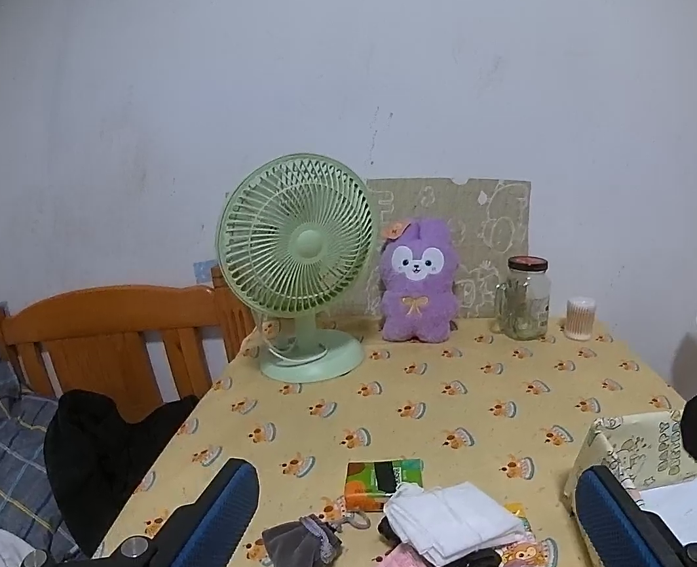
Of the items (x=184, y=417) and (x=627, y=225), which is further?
(x=184, y=417)

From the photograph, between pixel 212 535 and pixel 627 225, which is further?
pixel 627 225

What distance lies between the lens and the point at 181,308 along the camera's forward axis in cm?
83.0

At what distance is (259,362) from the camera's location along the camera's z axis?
0.68 metres

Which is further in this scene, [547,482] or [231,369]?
[231,369]

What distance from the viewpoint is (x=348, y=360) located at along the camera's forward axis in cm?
63.2

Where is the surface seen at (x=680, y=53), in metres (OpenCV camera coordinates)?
(0.701, -0.582, 0.576)

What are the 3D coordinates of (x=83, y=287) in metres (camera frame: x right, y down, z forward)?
(-0.686, -0.021, 0.880)

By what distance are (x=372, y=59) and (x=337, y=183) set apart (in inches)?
13.93

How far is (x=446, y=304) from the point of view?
68.7 centimetres

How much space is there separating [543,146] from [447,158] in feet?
0.63

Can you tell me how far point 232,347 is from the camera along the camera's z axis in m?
0.83

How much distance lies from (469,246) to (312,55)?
0.50 m

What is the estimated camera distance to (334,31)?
0.69m

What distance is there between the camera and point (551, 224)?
729mm

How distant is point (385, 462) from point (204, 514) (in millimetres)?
315

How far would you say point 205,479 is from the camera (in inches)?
15.35
